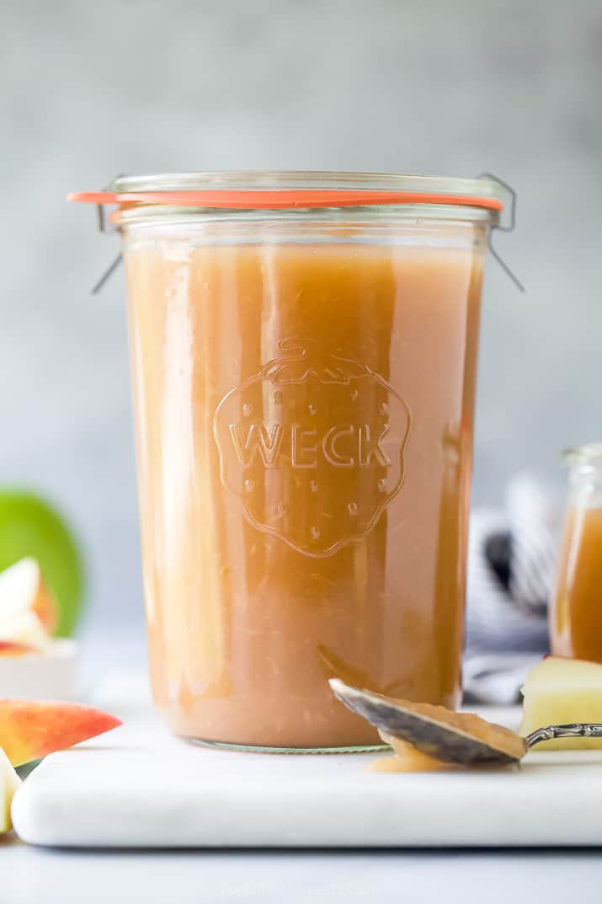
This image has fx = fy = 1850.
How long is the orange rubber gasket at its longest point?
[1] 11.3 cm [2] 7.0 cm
[1] 11.3 cm
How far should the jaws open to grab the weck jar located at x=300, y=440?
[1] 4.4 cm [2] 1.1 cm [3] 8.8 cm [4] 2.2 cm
[3] 8.8 cm
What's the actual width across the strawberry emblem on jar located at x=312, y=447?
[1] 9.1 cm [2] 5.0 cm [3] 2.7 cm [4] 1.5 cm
[2] 5.0 cm
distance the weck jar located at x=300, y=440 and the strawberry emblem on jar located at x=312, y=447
0.4 cm
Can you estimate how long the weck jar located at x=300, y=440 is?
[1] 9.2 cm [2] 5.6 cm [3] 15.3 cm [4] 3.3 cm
[3] 15.3 cm
